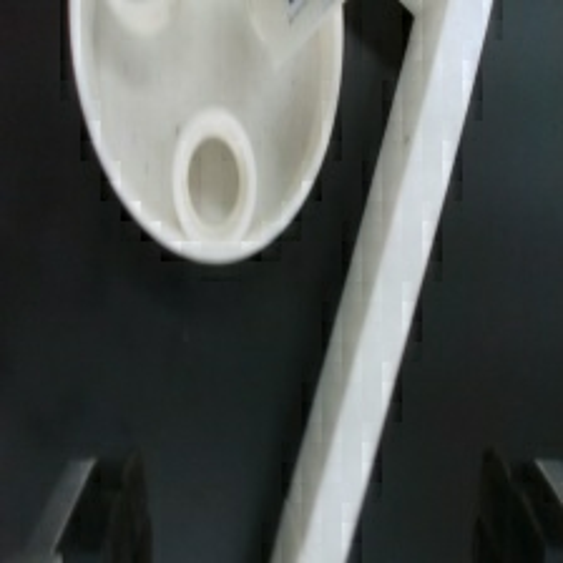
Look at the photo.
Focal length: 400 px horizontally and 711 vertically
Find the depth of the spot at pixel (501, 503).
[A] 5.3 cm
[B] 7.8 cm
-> B
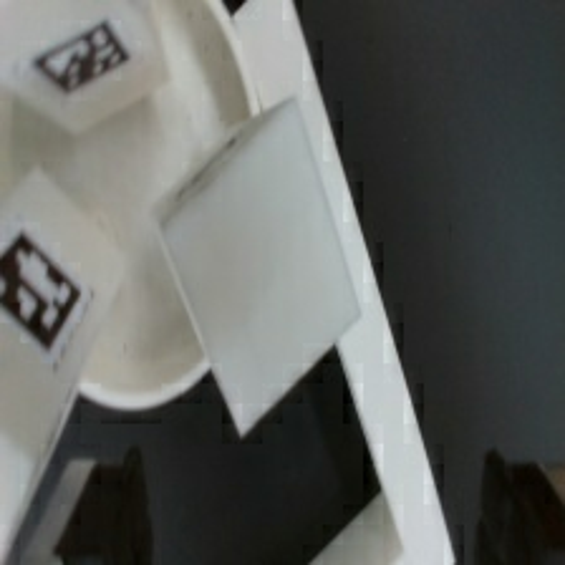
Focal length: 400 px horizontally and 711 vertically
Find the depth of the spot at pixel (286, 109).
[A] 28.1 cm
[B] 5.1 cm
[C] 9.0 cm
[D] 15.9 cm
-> C
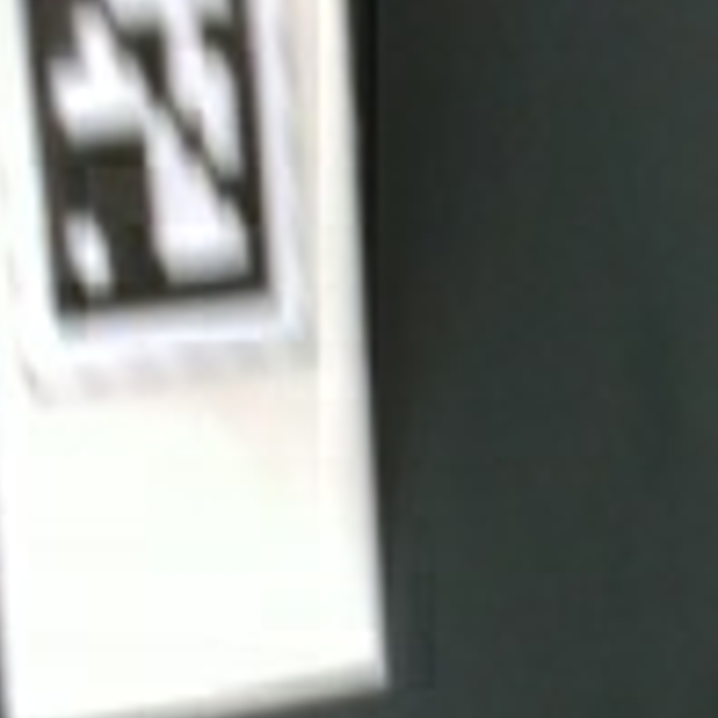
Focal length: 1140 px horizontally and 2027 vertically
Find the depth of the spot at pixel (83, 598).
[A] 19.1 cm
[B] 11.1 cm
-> B
